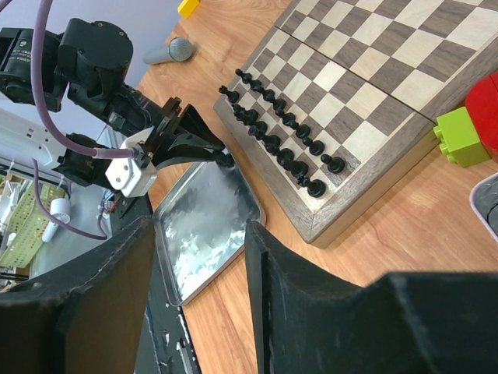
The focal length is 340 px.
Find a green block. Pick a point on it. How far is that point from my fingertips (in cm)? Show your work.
Where the fingertips would meet: pixel (198, 225), depth ≈ 14.9 cm
Green block: pixel (461, 147), depth ≈ 23.2 cm
Ahead = object depth − fingertip depth = 23.2 − 14.9 = 8.3 cm
Right of the fingertips ≈ 18.1 cm
Down from the fingertips ≈ -4.4 cm
Distance = √(ahead² + right² + down²) = √(8.3² + 18.1² + (-4.4)²) = 20.4 cm
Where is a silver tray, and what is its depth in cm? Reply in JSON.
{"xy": [208, 206], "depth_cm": 47.1}
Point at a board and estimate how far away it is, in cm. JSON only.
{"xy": [371, 64], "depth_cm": 31.9}
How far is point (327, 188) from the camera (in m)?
0.31
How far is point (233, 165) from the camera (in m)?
0.46
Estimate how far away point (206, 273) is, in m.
0.43
